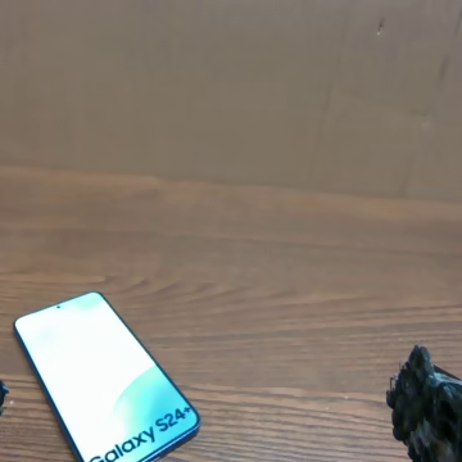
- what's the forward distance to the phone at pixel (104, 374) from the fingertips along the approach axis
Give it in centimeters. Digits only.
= 15
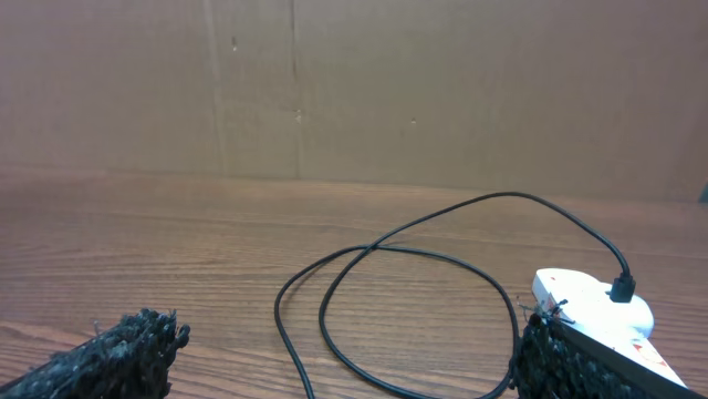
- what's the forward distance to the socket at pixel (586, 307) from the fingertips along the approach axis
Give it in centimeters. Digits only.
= 15
